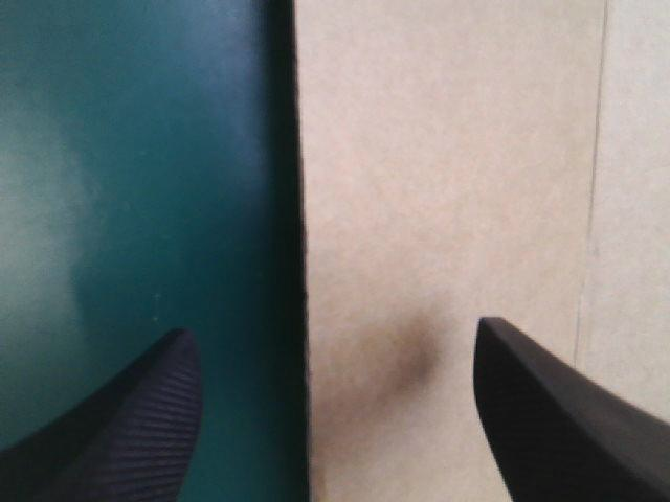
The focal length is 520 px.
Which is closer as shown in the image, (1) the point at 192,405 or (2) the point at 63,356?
(1) the point at 192,405

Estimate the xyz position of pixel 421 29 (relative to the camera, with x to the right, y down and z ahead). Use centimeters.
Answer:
(2.2, -4.8, 12.7)

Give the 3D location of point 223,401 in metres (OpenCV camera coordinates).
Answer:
(-0.033, 0.054, 0.159)

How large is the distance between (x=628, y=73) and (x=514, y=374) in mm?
118

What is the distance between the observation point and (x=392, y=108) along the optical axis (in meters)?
0.126

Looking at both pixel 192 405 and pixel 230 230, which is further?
pixel 230 230

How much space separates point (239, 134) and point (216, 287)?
45 millimetres

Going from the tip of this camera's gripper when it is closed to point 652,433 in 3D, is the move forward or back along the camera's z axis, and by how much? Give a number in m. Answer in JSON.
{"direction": "back", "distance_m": 0.049}

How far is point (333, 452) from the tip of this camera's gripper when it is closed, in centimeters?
3.1

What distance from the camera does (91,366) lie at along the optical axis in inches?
5.87

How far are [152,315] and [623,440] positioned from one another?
12.1cm

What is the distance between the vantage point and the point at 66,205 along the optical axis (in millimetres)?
139

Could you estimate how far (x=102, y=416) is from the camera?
0.081m

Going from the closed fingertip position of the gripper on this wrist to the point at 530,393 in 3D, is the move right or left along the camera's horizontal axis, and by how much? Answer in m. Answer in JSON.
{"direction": "right", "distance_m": 0.033}

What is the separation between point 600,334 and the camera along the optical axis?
0.600 feet

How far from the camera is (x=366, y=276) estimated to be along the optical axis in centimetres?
13.0

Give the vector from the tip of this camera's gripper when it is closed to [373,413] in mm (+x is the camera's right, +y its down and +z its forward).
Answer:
(10, 19, 18)

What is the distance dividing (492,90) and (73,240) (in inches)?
4.72

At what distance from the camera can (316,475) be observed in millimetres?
134

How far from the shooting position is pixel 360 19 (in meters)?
0.119

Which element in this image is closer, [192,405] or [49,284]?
[192,405]

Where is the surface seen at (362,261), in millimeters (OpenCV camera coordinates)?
(8, 9, 128)

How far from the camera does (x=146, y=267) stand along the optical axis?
5.78 inches

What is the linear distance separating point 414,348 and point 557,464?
0.060m

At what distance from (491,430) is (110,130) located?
0.388 feet
